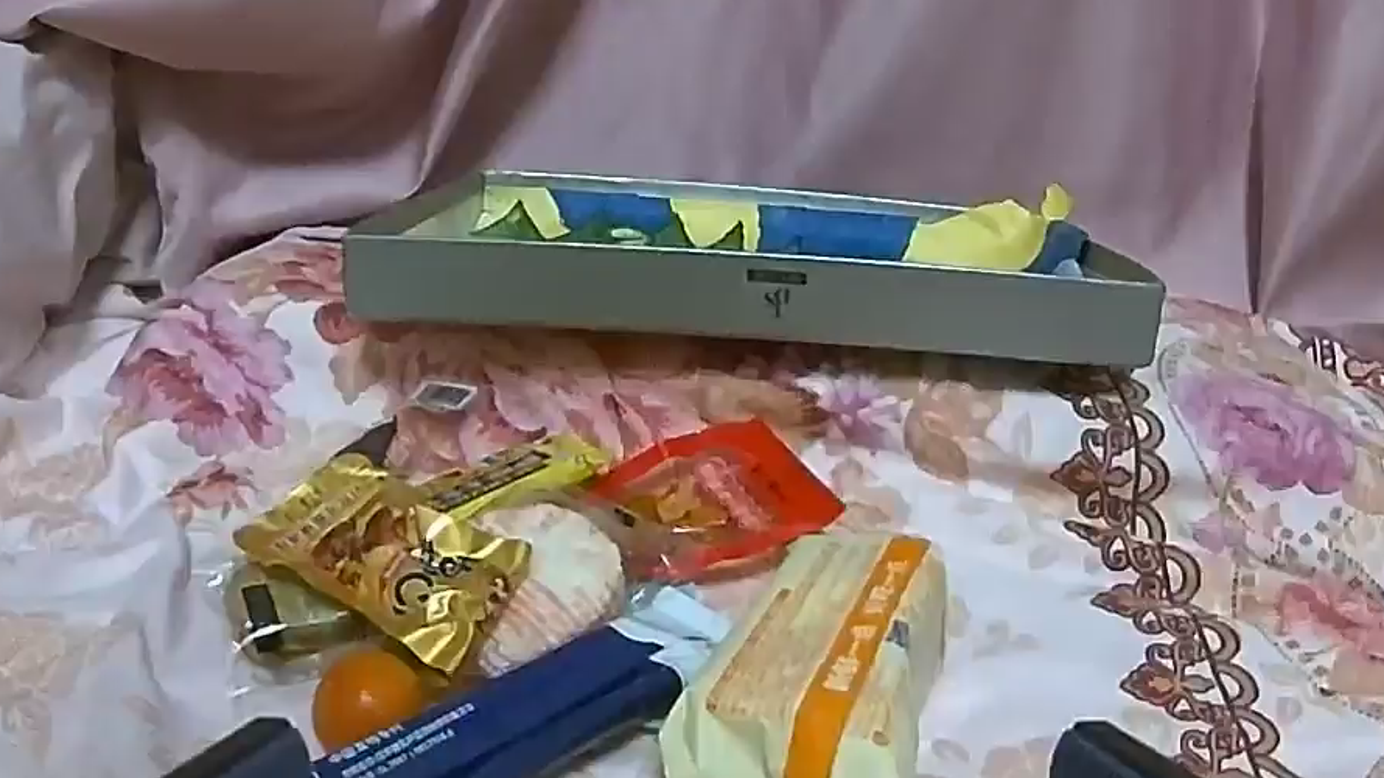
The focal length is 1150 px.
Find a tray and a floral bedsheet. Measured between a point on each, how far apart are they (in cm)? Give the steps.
Tray: pixel (415, 266), depth ≈ 46.3 cm
Floral bedsheet: pixel (1254, 554), depth ≈ 44.0 cm
Gap across the image ≈ 36.9 cm
Depth gap = 46.3 - 44.0 = 2.3 cm
Total distance = sqrt(gap across the image^2 + depth gap^2) = sqrt(36.9^2 + 2.3^2) = 37.0 cm
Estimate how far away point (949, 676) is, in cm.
39.0
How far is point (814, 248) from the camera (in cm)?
68.0
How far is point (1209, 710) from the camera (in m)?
0.360
